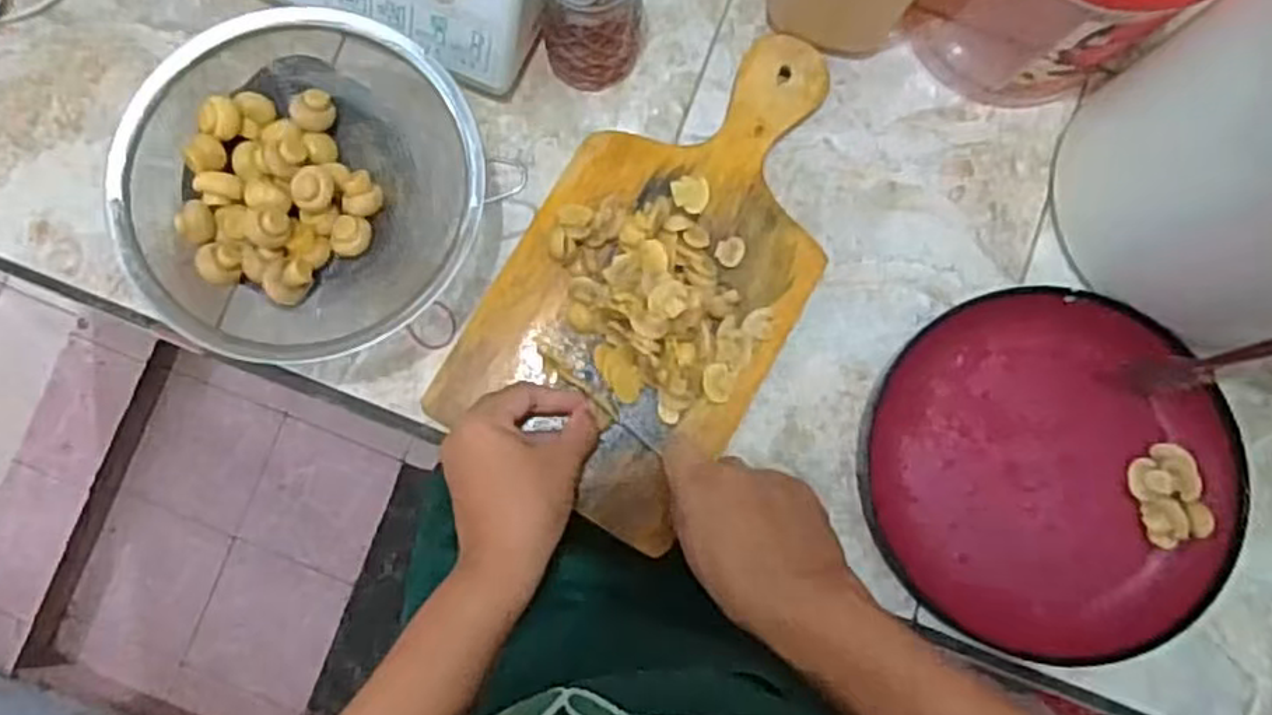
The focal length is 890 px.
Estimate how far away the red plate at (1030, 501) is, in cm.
56.1
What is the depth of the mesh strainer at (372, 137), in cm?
57.1
